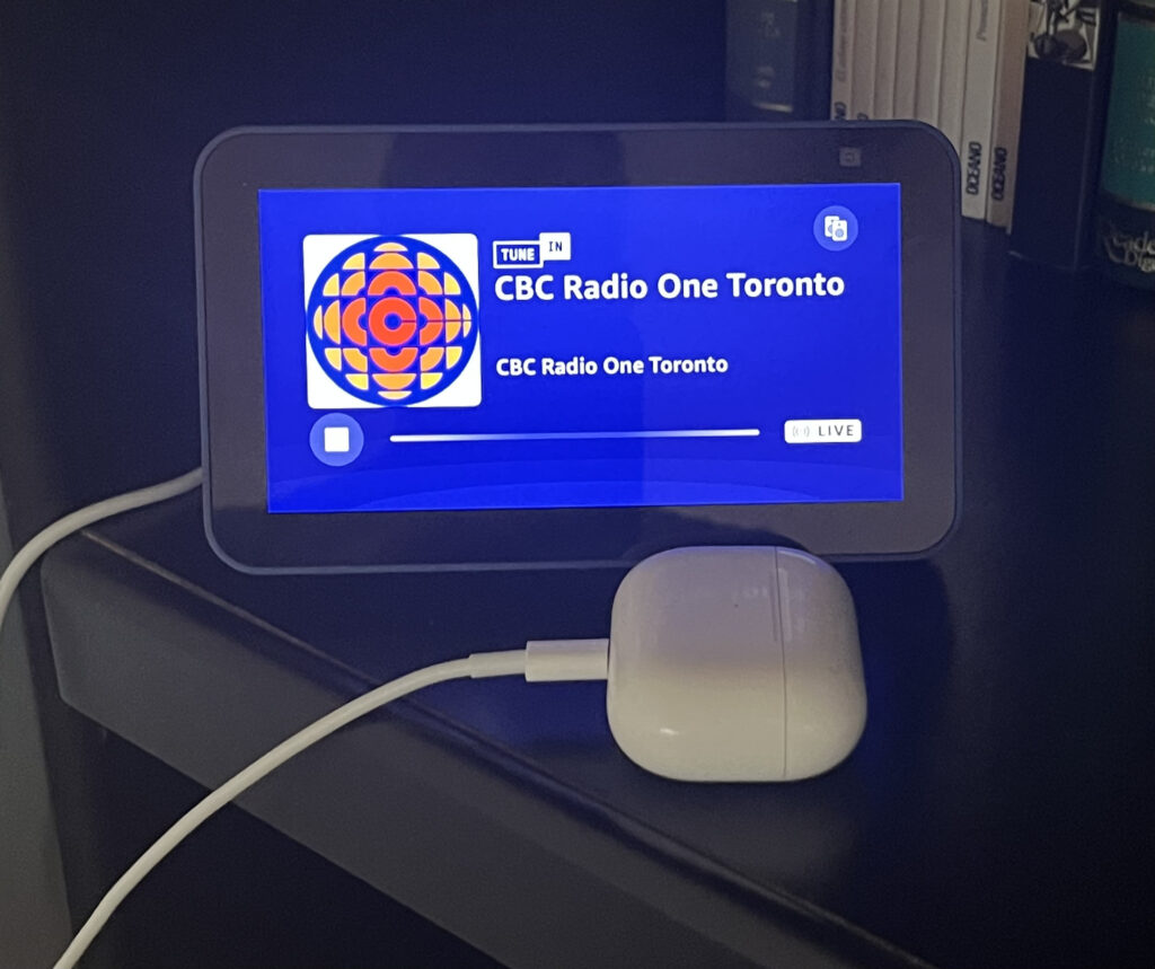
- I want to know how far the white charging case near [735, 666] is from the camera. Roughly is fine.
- About 42 centimetres from the camera.
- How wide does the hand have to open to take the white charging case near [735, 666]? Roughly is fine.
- I'd put it at 4 centimetres.
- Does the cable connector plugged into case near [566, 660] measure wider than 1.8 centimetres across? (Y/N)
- N.
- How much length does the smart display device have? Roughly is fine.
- Around 15 centimetres long.
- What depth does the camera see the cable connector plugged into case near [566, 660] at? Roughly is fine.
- Somewhere near 44 centimetres.
